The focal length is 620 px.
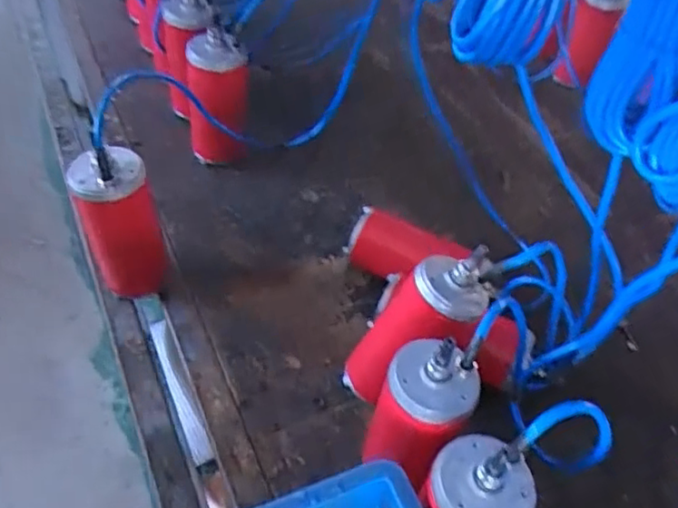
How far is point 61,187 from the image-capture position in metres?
1.708

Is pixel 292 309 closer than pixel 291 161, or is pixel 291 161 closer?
pixel 292 309

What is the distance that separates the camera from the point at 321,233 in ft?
2.685

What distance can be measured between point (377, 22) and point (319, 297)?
1.080ft

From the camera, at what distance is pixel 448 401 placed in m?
0.490

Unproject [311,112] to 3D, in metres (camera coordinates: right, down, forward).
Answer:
(-0.035, -0.181, 0.790)

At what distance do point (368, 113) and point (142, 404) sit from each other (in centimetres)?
44.4

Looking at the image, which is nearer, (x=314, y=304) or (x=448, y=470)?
(x=448, y=470)

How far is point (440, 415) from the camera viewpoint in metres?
0.488

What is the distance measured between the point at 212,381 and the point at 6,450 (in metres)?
1.051

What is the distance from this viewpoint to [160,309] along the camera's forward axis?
0.710 metres

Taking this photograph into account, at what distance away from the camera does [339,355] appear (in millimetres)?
707

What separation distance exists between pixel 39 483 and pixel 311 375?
1.046 meters

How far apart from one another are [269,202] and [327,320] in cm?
19.4

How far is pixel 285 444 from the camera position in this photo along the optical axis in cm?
62.7

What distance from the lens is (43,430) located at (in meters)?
1.453

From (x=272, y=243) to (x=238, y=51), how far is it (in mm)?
241

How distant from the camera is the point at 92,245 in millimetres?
671

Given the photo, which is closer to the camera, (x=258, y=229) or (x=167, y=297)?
(x=167, y=297)

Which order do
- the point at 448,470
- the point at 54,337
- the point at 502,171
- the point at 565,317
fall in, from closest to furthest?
the point at 448,470 < the point at 565,317 < the point at 502,171 < the point at 54,337

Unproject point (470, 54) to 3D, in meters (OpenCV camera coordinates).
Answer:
(0.101, -0.153, 0.475)

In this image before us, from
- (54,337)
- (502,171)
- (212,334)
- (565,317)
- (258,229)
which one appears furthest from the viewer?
(54,337)

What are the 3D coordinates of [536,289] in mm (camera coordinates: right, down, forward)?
(229, 41, 711)
